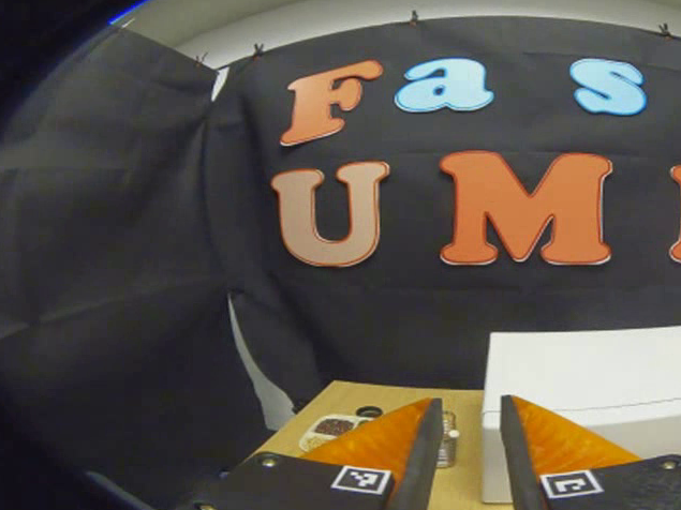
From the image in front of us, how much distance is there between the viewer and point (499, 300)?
2.182ft

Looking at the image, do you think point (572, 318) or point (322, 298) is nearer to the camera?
point (572, 318)

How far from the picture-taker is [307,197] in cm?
90.4

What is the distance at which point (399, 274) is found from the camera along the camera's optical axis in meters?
0.764

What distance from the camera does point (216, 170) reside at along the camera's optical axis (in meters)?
1.088

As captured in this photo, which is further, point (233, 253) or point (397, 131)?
point (233, 253)

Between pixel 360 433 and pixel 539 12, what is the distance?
1.183m

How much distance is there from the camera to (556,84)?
605 mm

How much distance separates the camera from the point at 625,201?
52.2 centimetres

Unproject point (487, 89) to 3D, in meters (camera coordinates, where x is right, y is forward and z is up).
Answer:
(0.316, 0.689, 0.466)

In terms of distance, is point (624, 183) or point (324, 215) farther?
point (324, 215)

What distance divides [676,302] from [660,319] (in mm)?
60

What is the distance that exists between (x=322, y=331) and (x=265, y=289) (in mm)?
267

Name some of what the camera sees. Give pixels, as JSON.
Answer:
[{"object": "white microwave oven", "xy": [639, 389]}, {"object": "small jar", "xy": [448, 438]}]

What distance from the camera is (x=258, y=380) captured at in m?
1.134

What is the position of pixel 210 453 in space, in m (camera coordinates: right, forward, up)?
(-0.507, 0.912, -0.701)

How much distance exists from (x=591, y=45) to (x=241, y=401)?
1641 mm

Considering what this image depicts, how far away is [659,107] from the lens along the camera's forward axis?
473mm
